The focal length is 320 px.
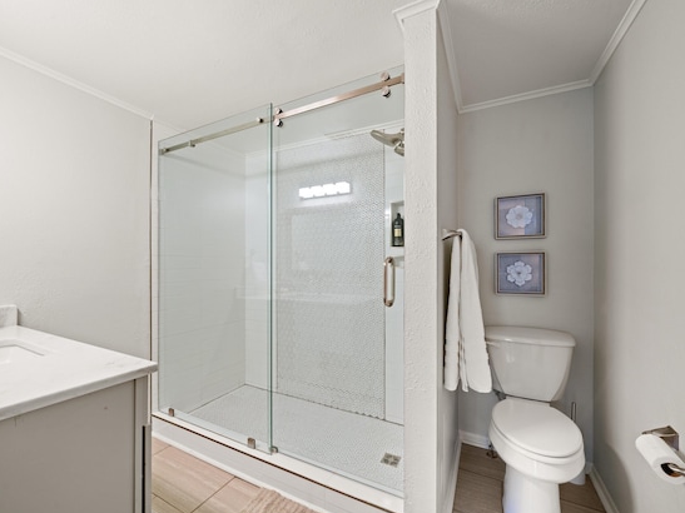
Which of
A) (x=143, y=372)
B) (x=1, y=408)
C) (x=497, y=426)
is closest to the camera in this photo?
(x=1, y=408)

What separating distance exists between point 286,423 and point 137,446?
1.14 meters

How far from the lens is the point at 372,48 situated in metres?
1.60

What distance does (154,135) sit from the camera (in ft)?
7.83

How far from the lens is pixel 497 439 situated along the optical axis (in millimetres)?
1456

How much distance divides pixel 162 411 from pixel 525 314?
2510 millimetres

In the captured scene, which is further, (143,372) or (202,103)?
(202,103)

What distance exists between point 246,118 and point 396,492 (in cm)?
221

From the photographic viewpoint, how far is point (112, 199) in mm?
2097

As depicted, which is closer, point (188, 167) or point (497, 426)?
point (497, 426)

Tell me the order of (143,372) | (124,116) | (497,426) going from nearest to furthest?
(143,372) → (497,426) → (124,116)

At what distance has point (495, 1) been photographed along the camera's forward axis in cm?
129

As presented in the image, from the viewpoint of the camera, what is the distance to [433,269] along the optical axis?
3.99 ft

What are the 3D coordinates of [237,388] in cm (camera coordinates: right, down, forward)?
(-76, 95, 230)

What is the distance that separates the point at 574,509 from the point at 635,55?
2077 millimetres

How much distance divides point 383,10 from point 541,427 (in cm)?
196

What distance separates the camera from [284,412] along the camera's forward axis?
1.91 m

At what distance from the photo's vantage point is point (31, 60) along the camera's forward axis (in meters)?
1.73

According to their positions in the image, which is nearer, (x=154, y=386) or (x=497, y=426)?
(x=497, y=426)

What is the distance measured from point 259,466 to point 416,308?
1.27m

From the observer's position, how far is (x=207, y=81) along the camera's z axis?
6.30ft

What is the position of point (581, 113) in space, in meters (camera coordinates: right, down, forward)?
(1.39, -0.83, 1.84)

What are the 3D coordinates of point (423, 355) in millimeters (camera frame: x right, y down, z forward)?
(319, 389, 1246)
